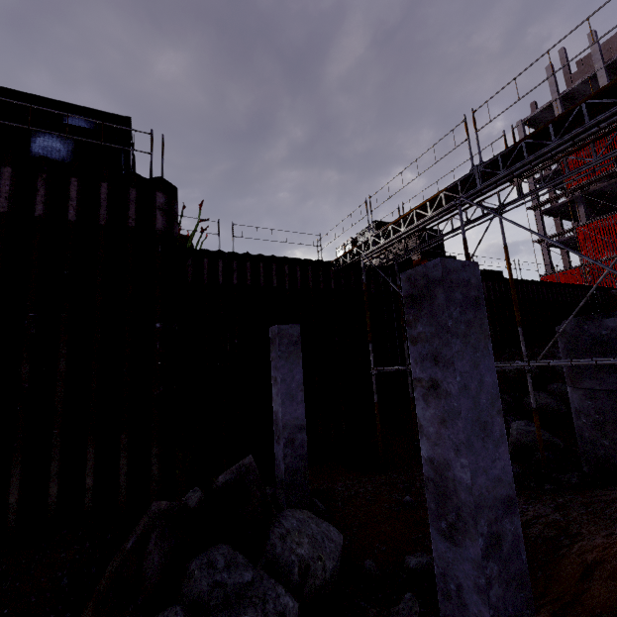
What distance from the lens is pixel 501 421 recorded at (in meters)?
3.28

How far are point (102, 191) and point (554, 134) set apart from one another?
871cm

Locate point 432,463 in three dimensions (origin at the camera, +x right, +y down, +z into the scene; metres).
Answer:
(1.32, 1.65, 3.37)

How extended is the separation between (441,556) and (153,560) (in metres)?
3.35

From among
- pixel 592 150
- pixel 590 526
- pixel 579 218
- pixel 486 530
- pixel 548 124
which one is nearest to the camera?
pixel 486 530

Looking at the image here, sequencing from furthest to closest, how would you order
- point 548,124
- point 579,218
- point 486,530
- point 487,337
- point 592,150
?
point 579,218
point 592,150
point 548,124
point 487,337
point 486,530

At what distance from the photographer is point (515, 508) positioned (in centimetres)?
314

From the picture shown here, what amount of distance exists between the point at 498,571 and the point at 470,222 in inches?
327

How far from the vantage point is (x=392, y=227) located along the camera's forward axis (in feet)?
33.6

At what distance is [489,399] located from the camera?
3269 millimetres

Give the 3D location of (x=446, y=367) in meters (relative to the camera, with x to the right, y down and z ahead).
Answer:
(1.41, 0.60, 3.24)

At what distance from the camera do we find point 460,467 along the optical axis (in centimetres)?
307

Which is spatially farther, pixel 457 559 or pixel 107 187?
pixel 107 187

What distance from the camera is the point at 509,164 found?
287 inches

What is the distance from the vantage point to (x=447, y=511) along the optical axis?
3.19 meters

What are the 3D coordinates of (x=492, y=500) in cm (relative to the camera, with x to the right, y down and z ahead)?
(176, 183, 303)

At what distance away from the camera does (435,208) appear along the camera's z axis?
9.22 metres

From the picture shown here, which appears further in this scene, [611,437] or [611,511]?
[611,437]

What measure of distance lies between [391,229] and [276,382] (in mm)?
5840

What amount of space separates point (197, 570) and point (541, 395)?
13.4 m

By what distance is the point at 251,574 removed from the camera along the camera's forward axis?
3.67 m

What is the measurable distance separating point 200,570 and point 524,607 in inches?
130

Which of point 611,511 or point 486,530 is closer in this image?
point 486,530
